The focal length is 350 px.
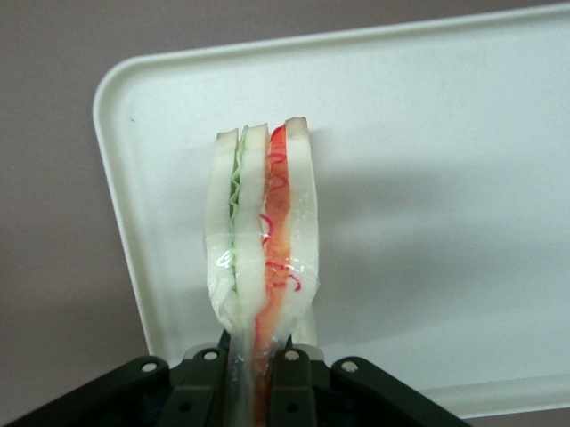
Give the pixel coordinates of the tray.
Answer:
[445,178]

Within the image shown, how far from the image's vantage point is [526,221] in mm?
232

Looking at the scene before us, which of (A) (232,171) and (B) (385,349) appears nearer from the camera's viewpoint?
(A) (232,171)

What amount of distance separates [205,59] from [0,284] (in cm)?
20.6

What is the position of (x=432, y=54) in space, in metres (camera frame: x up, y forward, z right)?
(0.099, 0.207, 0.088)

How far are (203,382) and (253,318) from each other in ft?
0.093

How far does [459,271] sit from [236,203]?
0.584ft

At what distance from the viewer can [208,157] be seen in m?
0.217

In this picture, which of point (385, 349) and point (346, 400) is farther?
point (385, 349)

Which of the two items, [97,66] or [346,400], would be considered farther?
[97,66]

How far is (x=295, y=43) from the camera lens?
0.667 feet

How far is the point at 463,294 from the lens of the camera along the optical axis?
0.797 feet

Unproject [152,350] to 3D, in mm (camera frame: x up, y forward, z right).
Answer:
(-94, 242, -95)

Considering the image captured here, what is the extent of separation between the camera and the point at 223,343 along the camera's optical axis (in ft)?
0.419

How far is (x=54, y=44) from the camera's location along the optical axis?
20.3cm

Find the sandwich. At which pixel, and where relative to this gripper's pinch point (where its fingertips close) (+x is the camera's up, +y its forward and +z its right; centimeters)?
(263, 231), offset (4.7, -3.3, 0.3)

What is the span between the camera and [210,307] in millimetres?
240

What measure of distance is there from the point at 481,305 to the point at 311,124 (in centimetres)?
17.5

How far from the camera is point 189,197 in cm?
22.2
